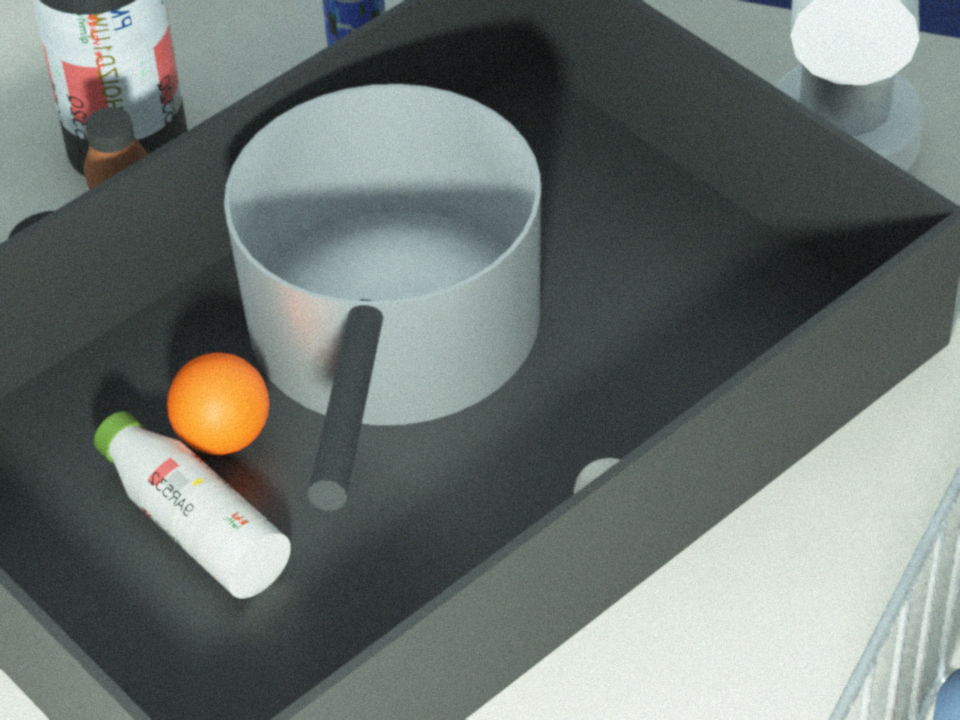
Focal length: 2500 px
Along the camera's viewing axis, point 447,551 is 1.53 m out.
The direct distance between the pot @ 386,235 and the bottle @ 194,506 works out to 0.29 m.
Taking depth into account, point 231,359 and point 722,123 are 0.38 m apart.
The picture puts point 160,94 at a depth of 1.72 m.
